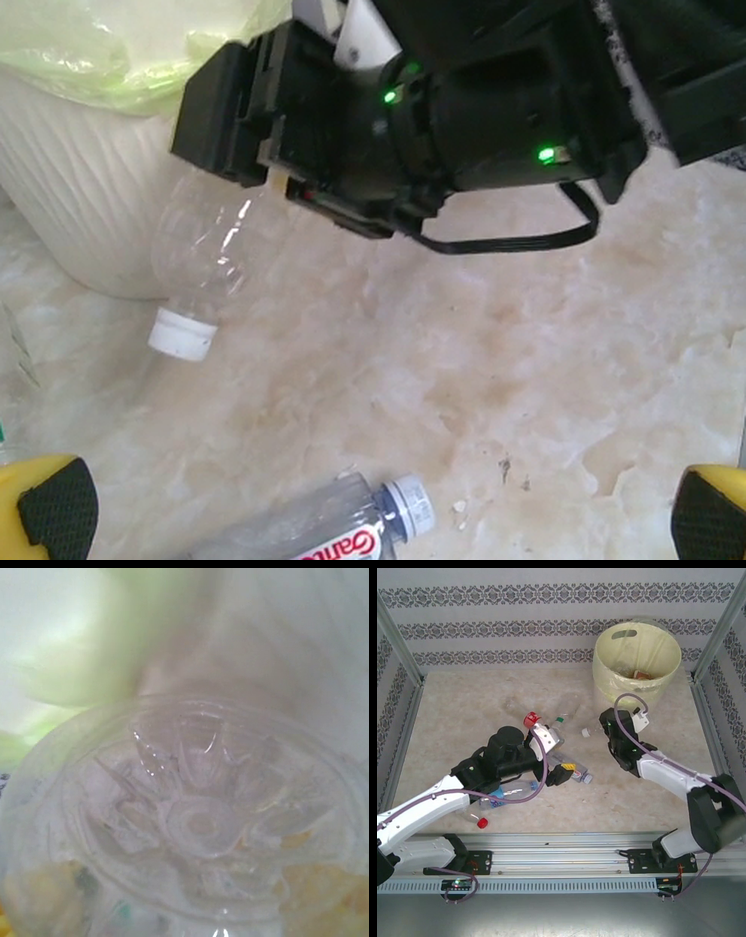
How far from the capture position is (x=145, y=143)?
34.1 cm

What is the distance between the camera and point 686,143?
0.170 m

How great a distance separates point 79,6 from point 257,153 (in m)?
0.112

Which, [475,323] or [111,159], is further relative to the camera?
[475,323]

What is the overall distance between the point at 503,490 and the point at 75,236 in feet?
1.077

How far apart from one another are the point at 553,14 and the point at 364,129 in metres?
0.086

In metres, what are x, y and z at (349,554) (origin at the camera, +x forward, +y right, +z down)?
(0.288, -0.011, 0.135)

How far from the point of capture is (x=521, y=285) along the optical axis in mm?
464

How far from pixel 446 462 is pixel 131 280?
262mm

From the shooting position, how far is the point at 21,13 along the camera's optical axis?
0.261 metres

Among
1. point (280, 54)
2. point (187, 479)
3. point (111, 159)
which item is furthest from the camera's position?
point (187, 479)

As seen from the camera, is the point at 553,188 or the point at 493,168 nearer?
the point at 493,168

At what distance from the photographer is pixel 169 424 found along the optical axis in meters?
0.390

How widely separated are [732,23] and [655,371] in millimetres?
309

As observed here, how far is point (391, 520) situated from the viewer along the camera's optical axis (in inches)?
12.18

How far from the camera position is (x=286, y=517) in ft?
1.144

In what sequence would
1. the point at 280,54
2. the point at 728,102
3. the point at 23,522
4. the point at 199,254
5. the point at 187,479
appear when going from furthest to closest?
the point at 187,479
the point at 199,254
the point at 280,54
the point at 728,102
the point at 23,522

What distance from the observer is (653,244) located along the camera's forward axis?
0.492m

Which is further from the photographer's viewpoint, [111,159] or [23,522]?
[111,159]

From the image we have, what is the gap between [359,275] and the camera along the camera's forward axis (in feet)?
1.555

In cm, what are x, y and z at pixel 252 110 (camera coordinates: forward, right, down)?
(24.1, -4.9, -7.0)

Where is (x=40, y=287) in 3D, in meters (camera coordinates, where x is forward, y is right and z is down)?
(0.470, -0.266, 0.006)

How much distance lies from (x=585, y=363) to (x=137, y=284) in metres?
0.334
